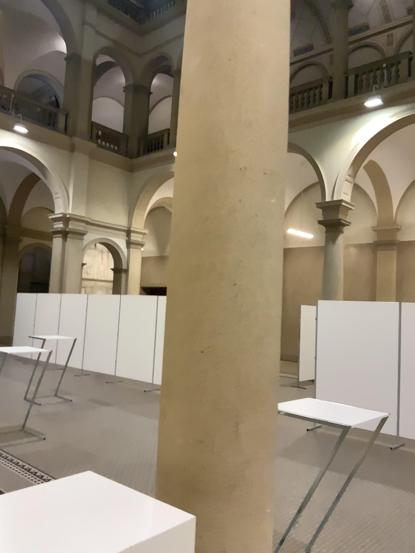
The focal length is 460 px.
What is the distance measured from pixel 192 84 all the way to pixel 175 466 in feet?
5.41

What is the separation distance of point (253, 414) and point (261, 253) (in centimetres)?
67

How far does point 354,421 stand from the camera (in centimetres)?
281

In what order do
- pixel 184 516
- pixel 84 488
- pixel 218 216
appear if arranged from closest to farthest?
pixel 184 516, pixel 84 488, pixel 218 216

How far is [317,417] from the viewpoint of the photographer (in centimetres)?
279

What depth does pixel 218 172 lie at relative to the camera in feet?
6.39

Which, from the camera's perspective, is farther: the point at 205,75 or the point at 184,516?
the point at 205,75

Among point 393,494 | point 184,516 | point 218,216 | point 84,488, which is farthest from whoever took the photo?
point 393,494

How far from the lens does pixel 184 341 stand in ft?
6.34

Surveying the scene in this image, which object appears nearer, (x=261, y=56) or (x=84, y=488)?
(x=84, y=488)

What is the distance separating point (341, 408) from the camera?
2.92 m

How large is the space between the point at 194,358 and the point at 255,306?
33cm

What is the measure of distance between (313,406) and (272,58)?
2.03m

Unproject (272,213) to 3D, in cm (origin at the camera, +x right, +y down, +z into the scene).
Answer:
(29, -25, 203)

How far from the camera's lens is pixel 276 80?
2.07 meters

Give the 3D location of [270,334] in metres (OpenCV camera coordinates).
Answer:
(0.27, 0.28, 1.99)

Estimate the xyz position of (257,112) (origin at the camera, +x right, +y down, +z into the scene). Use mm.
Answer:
(217, -680, 1988)

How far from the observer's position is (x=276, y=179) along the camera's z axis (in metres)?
2.06

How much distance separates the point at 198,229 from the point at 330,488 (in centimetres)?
353

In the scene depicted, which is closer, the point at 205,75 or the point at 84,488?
the point at 84,488

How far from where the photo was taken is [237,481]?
1.84 meters

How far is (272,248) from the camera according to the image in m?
2.01

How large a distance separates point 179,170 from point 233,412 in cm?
107
